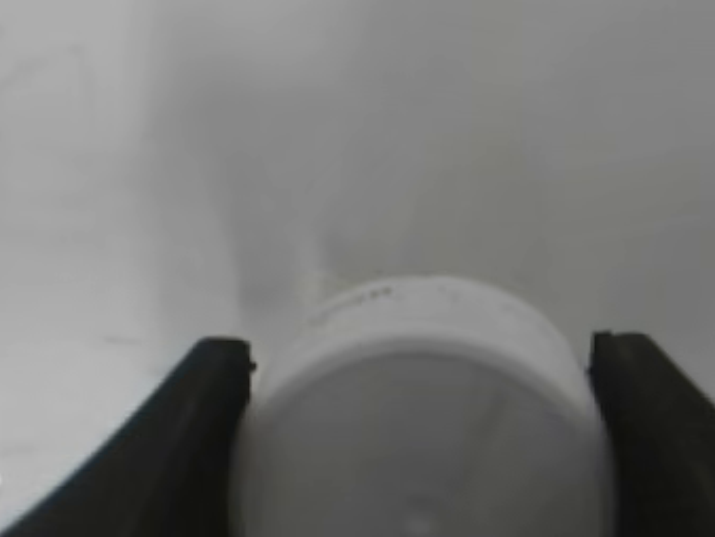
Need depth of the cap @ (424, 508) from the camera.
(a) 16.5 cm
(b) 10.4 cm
(b)
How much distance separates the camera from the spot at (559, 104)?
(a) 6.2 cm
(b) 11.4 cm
(b)
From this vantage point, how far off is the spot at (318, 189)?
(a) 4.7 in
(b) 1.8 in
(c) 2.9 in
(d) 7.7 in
(a)
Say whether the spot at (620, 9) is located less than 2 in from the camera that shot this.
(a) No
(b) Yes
(a)
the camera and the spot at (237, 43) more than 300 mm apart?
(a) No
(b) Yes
(a)
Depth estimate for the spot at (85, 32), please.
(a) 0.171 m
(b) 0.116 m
(b)
